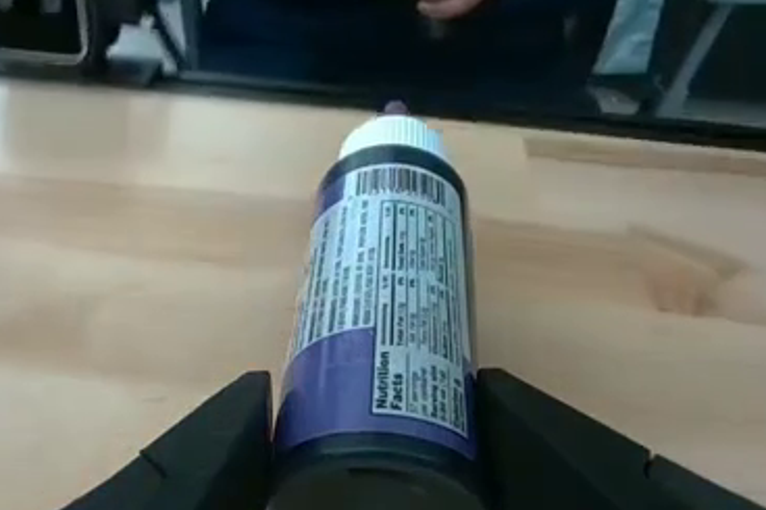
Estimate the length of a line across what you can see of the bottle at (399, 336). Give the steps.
Actual size ≈ 3.0 cm
Endpoints: (292, 336), (473, 336)
Size in the image = 473 - 292 = 181 px
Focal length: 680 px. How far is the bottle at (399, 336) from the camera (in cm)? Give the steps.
Distance = focal length * actual size / size in the image = 680 * 3.0 / 181 = 11.3 cm
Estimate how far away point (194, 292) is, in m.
0.178
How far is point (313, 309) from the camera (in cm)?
11.6
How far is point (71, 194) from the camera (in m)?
0.210
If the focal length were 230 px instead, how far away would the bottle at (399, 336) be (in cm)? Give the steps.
Distance = focal length * actual size / size in the image = 230 * 3.0 / 181 = 3.8 cm
